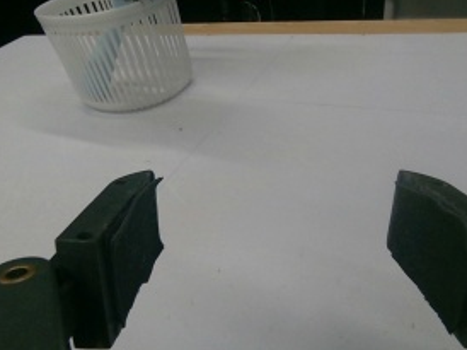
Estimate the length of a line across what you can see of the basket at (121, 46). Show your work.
Actual size ≈ 11.6 cm
Edges: (65, 69), (178, 18)
Size in the image = sqrt((178 - 65)^2 + (69 - 18)^2) = 124 px
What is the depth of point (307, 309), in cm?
17.5
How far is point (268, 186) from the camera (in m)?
0.245
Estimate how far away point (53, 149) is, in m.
0.332
